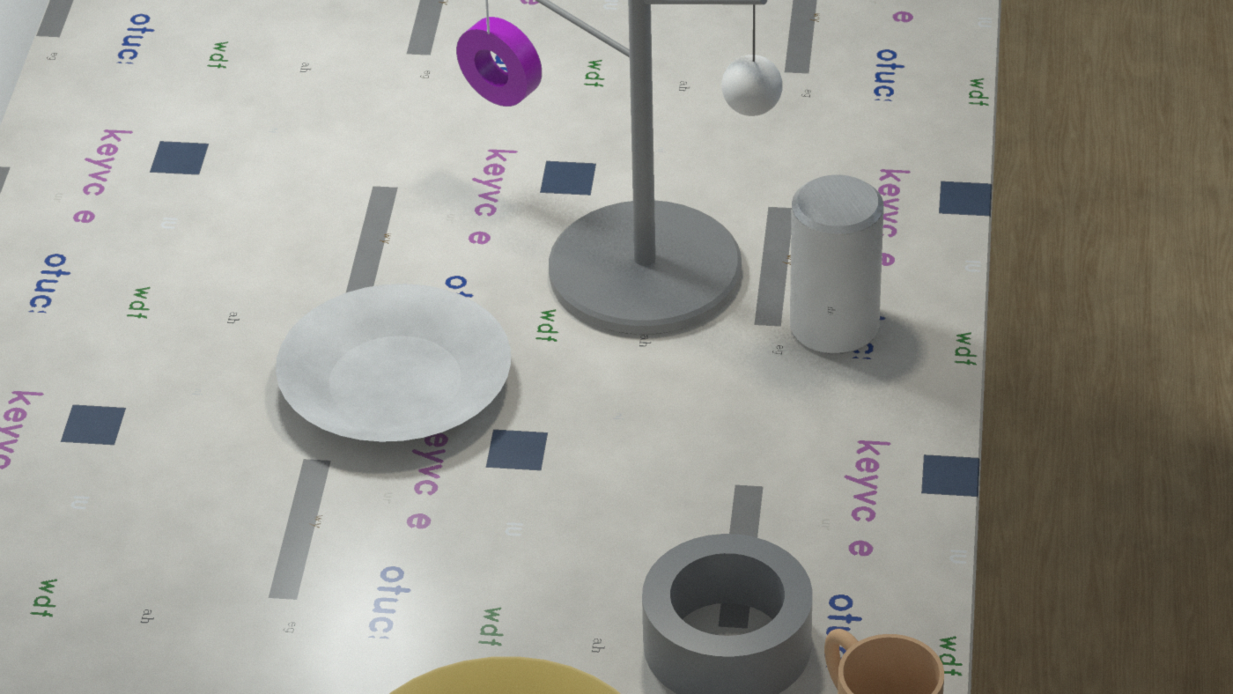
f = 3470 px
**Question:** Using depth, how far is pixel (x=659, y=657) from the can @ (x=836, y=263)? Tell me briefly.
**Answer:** Somewhere around 0.4m.

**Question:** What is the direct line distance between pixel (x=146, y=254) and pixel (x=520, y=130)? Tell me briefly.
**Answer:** Looks like 0.3m.

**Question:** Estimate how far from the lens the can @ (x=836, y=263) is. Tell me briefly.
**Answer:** About 2.5m from the camera.

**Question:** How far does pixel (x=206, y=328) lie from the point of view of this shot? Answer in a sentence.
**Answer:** It's 2.6m away.

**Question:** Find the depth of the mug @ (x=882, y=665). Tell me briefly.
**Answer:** 2.2m.

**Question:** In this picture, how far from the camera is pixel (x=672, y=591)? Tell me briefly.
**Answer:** 2.3m, roughly.

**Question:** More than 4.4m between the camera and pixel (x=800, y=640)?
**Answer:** No

